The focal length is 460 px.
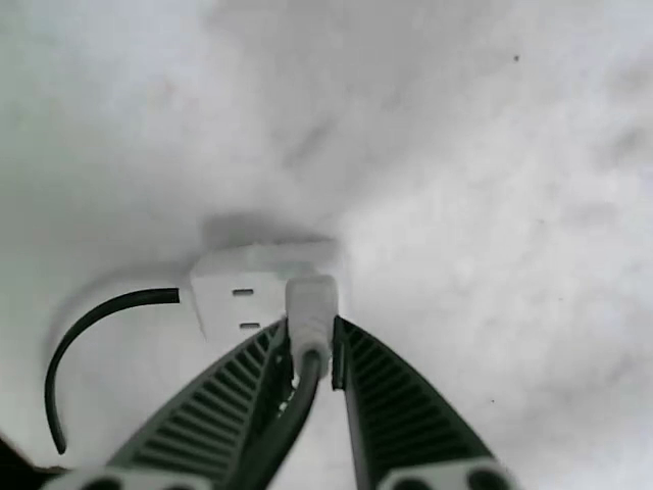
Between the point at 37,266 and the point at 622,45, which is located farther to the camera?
the point at 37,266

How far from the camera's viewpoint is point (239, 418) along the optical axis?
0.092m

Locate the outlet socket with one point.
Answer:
(230,288)

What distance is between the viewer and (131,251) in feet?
0.523

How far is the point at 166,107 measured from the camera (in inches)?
5.37

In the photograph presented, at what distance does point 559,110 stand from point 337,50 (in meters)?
0.058

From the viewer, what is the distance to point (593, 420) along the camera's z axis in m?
0.148

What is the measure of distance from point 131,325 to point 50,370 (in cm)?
4.8

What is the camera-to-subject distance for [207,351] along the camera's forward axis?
17.1 centimetres

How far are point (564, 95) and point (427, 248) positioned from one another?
53mm

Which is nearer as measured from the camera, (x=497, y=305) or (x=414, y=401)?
(x=414, y=401)

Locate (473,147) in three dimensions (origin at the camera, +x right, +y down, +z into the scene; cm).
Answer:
(4.2, -2.4, 12.3)

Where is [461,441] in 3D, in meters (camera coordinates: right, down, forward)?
(0.027, 0.037, 0.085)

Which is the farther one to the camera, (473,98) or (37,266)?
(37,266)

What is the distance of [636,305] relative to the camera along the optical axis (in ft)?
0.428

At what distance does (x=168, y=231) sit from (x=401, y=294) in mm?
78

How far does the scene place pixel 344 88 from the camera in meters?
0.124

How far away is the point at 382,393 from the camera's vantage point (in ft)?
0.326
